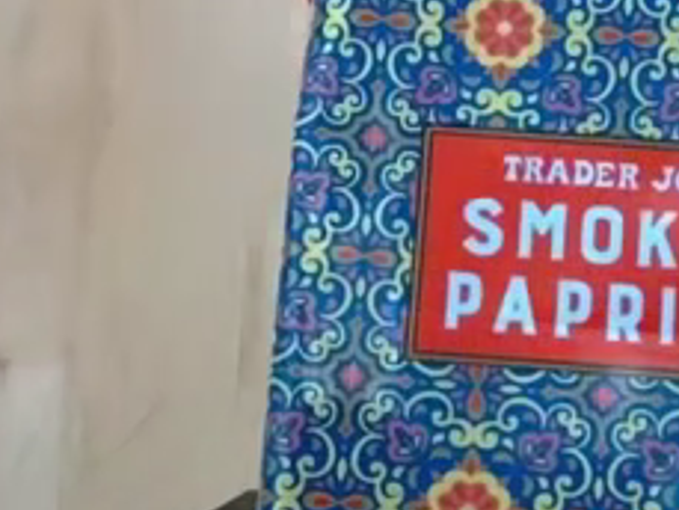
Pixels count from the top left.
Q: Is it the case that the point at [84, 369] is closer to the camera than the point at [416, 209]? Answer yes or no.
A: no
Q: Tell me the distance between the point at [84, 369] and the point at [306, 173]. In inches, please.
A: 4.4
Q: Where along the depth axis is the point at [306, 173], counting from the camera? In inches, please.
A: 3.4
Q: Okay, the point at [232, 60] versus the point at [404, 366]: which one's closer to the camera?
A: point at [404, 366]
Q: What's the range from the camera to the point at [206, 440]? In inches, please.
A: 7.4
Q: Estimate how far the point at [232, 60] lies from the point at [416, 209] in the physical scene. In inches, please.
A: 5.1
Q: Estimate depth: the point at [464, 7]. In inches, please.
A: 3.4
